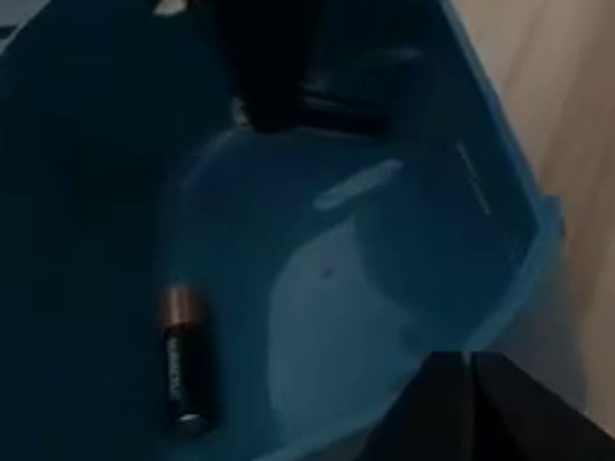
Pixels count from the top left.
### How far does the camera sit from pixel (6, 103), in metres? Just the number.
0.268

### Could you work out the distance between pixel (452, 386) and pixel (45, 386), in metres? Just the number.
0.159

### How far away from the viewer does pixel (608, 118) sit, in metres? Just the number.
0.227

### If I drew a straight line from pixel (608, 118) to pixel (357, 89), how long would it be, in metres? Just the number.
0.093

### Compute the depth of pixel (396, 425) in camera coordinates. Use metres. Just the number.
0.079

